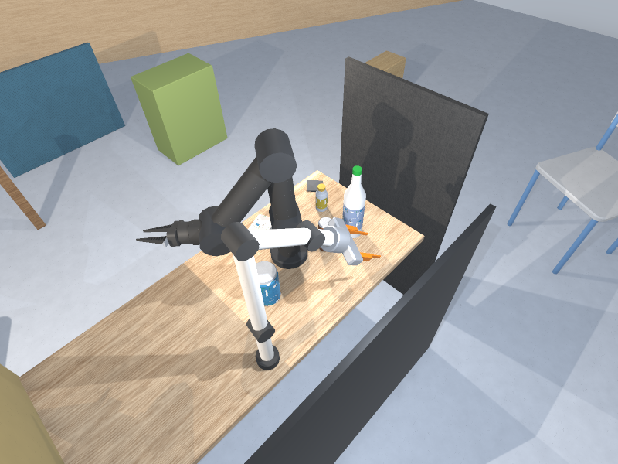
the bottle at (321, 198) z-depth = 151 cm
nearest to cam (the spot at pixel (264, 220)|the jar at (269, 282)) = The jar at (269, 282)
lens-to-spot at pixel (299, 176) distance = 275 cm
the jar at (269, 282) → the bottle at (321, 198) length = 45 cm
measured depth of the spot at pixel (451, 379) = 181 cm
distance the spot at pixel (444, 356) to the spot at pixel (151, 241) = 143 cm
